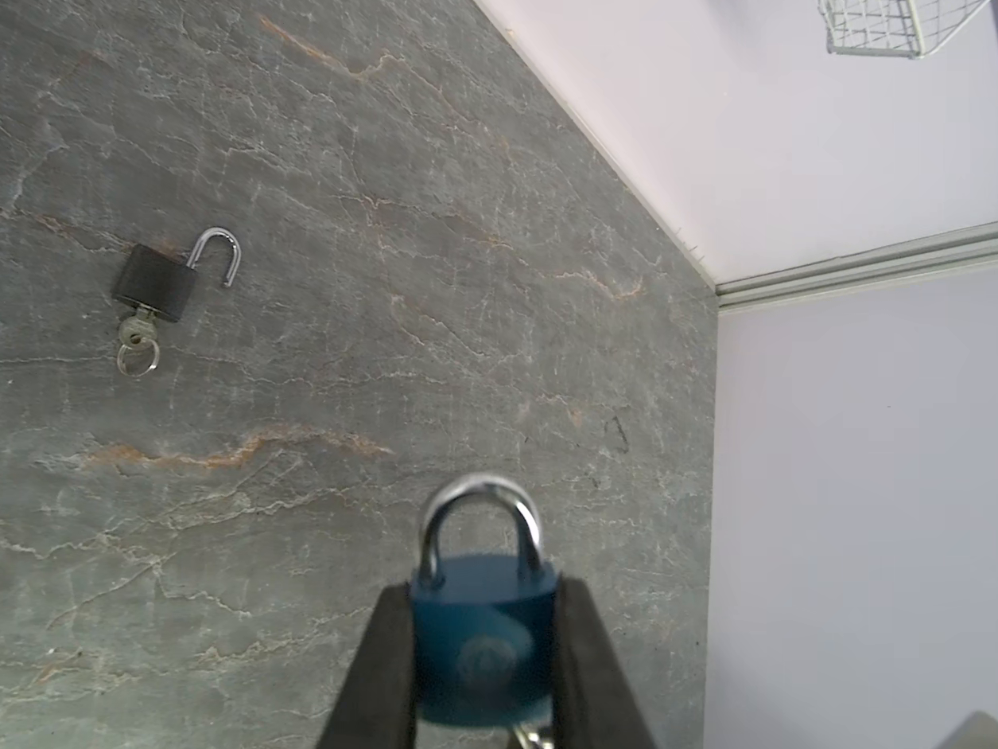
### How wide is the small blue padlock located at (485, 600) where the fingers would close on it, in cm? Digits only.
2.3

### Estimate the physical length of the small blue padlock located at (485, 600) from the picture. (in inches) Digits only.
1.5

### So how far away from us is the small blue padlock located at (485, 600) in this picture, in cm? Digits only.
8.7

